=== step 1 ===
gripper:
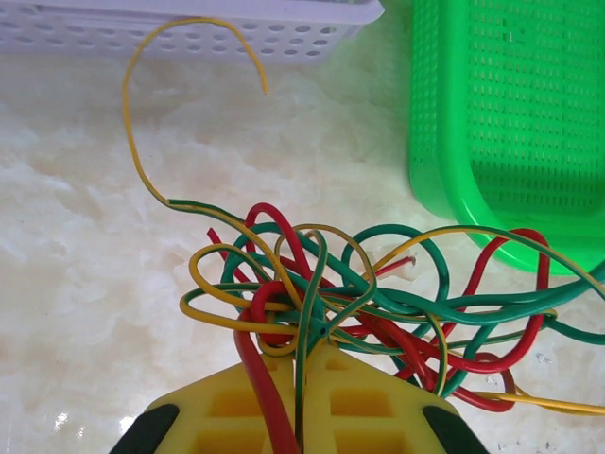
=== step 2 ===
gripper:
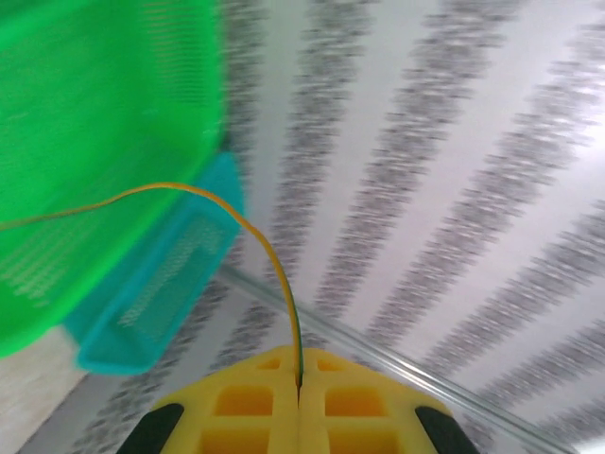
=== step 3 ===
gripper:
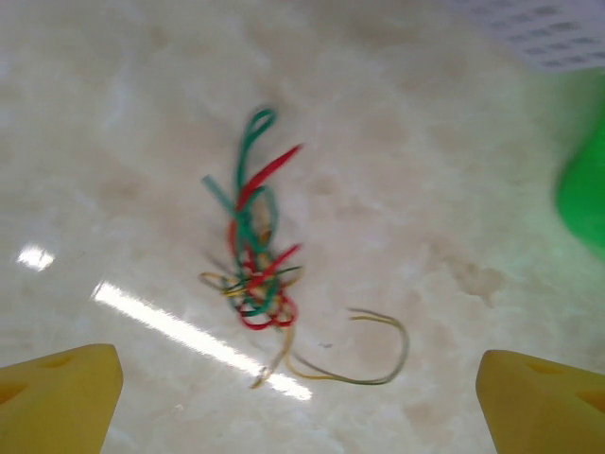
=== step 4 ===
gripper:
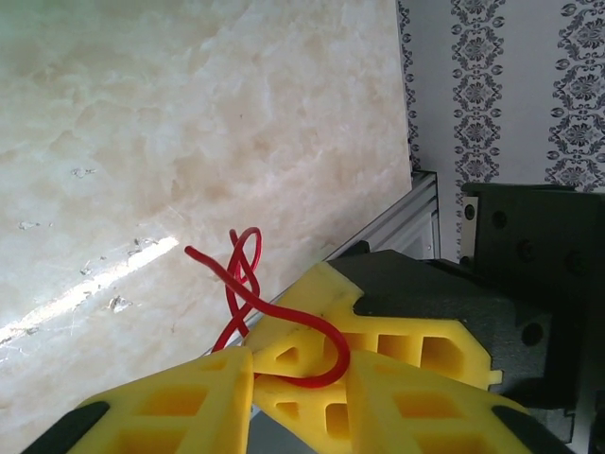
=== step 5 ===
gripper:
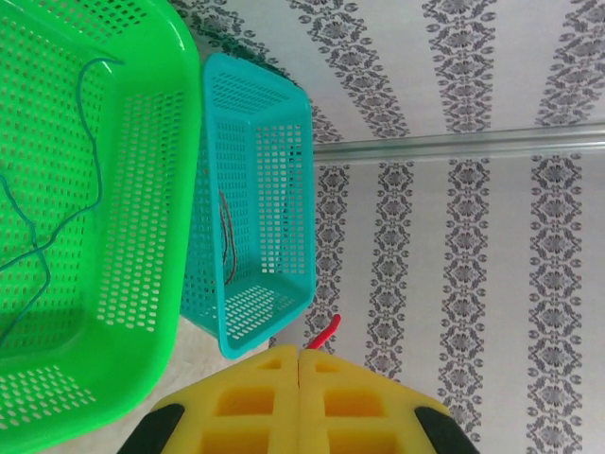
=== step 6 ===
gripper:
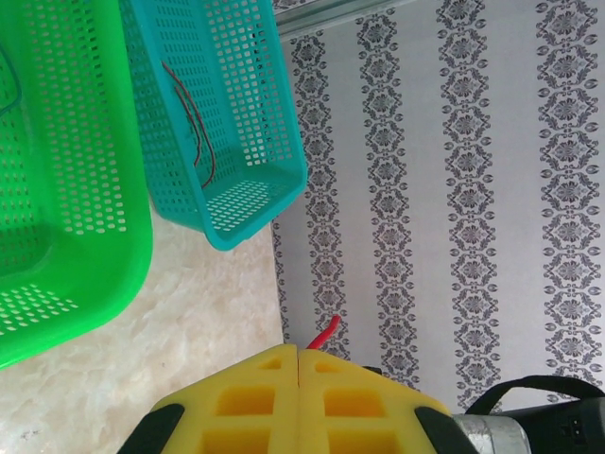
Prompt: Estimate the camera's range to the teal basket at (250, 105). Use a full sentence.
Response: Relative to the camera, the teal basket at (250, 105) sits at a depth of 57.4 centimeters.

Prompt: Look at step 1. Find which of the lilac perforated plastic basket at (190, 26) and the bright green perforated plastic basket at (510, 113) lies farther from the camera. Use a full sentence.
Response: Checking the lilac perforated plastic basket at (190, 26) against the bright green perforated plastic basket at (510, 113), the farther from the camera turns out to be the bright green perforated plastic basket.

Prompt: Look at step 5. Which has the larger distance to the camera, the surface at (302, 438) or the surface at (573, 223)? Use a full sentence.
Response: Comparing the surface at (573, 223) and the surface at (302, 438), the more distant object is the surface at (573, 223).

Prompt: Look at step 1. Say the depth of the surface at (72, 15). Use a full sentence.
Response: Along the camera's viewing axis, the surface at (72, 15) is 17.0 centimeters out.

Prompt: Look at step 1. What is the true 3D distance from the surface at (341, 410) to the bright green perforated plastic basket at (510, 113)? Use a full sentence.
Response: The 3D distance between the surface at (341, 410) and the bright green perforated plastic basket at (510, 113) comes to 30.5 centimeters.

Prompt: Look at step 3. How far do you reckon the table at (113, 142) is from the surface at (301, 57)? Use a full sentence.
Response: The distance from the table at (113, 142) to the surface at (301, 57) is 11.4 centimeters.

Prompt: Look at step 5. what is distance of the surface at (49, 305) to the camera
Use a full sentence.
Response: The distance between the lens and the surface at (49, 305) is 34.5 centimeters.

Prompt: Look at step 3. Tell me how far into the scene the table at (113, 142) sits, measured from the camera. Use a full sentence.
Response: The estimated depth of the table at (113, 142) from the camera is 19.8 centimeters.

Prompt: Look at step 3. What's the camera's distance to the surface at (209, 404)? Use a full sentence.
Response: The surface at (209, 404) lies at roughly 24.7 centimeters from the camera.

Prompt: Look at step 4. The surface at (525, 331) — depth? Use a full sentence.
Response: The distance from the camera to the surface at (525, 331) is 9.5 centimeters.

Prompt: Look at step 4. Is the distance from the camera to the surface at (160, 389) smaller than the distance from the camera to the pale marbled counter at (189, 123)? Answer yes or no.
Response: Yes.

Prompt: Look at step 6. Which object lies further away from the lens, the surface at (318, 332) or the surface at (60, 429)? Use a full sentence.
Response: Between the surface at (318, 332) and the surface at (60, 429), the object deeper in the scene is the surface at (318, 332).

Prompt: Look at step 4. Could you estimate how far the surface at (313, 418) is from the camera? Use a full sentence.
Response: Measured from the camera, the surface at (313, 418) is 9.9 centimeters away.

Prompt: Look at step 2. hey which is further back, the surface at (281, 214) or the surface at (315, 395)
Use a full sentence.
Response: Of the surface at (281, 214) and the surface at (315, 395), the more remote from the camera is the surface at (281, 214).

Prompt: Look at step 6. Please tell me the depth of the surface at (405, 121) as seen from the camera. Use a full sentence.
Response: The surface at (405, 121) appears at a camera distance of 64.3 centimeters.

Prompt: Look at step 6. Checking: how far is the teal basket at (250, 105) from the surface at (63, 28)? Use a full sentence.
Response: The distance of the teal basket at (250, 105) from the surface at (63, 28) is about 29.5 centimeters.

